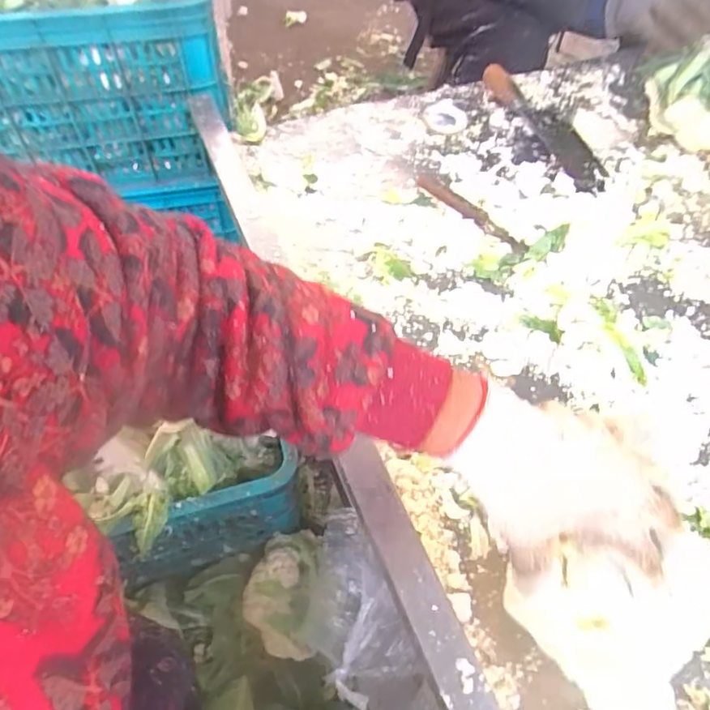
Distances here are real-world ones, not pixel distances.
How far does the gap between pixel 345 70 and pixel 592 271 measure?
4.116ft

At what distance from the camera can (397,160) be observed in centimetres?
79.7

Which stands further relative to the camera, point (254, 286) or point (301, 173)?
point (301, 173)

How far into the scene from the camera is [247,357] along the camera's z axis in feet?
1.084

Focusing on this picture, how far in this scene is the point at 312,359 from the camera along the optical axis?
331 millimetres

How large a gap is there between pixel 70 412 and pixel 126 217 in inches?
4.37

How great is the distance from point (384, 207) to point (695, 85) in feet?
1.501

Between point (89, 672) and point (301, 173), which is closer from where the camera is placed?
point (89, 672)

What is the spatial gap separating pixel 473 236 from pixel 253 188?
280mm

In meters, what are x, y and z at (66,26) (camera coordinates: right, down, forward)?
(-0.345, -0.393, 0.683)

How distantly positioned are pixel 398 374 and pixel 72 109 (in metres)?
0.673

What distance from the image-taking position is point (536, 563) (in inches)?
14.54

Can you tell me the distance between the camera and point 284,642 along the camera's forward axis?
0.691 metres

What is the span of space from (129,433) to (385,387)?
16.07 inches

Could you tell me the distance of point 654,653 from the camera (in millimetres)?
376

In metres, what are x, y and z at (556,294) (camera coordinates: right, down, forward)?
(0.229, -0.069, 0.649)

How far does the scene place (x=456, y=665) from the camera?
1.227ft

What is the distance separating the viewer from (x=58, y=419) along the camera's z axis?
22.8cm

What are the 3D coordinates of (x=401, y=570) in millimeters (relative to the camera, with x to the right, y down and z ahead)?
(33, 154, 407)

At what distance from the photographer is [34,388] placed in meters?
0.217

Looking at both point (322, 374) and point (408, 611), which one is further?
point (408, 611)

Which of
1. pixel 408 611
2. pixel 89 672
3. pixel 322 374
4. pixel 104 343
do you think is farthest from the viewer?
pixel 408 611

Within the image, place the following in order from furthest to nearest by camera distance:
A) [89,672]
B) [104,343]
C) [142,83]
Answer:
1. [142,83]
2. [104,343]
3. [89,672]
